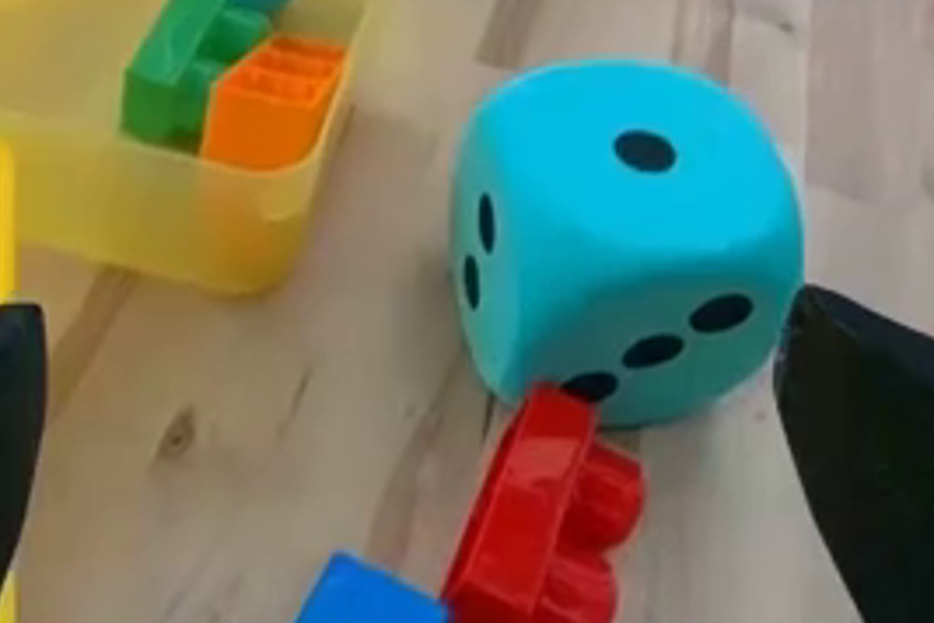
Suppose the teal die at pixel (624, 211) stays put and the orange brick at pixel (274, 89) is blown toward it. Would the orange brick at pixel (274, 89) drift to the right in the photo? Yes.
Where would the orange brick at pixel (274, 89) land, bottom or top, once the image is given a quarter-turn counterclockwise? Bottom.
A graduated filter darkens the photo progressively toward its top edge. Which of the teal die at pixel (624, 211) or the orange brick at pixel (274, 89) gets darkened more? The orange brick.
